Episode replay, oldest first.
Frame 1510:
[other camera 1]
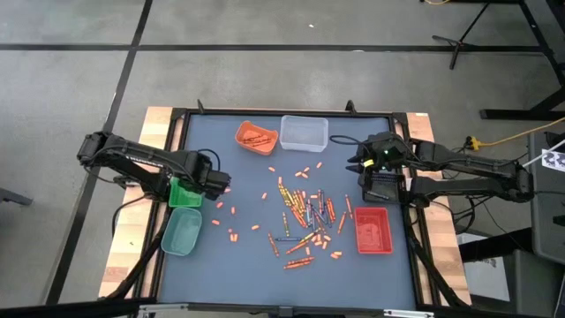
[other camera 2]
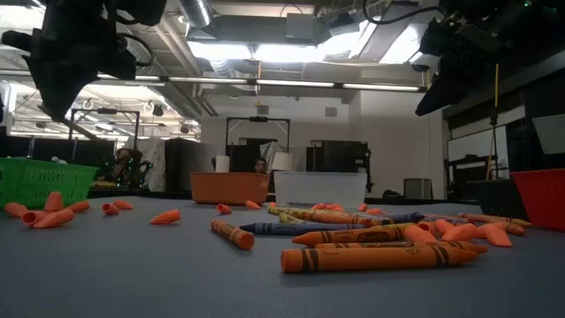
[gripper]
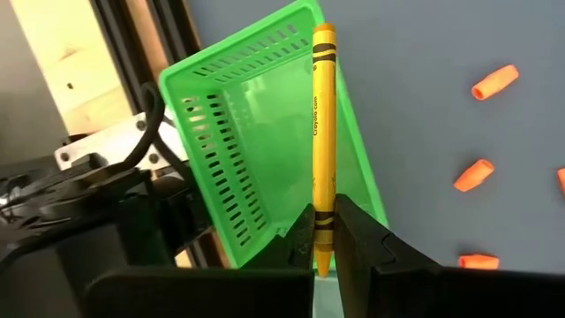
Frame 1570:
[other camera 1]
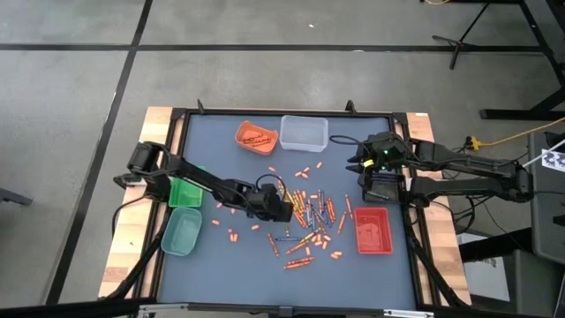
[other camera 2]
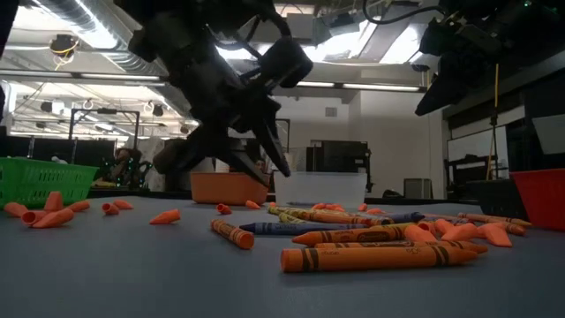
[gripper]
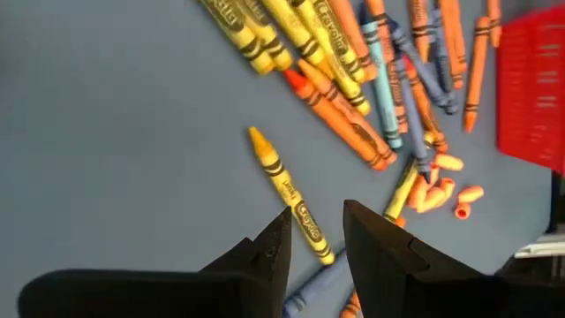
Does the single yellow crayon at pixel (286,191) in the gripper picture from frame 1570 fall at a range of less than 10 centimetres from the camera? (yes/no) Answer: no
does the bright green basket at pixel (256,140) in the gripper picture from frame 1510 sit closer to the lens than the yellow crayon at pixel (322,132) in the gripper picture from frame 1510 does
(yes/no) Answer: no
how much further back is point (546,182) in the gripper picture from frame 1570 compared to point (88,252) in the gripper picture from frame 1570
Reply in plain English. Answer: Something like 30.9 centimetres.
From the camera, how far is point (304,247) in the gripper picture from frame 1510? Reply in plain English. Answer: The depth is 6.7 centimetres.
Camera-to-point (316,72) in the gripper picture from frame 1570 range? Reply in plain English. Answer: The camera is 13.8 centimetres from point (316,72) in the gripper picture from frame 1570.
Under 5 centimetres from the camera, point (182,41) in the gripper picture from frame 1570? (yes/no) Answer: no
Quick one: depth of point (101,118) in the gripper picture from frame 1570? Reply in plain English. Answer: Somewhere near 9.6 centimetres.
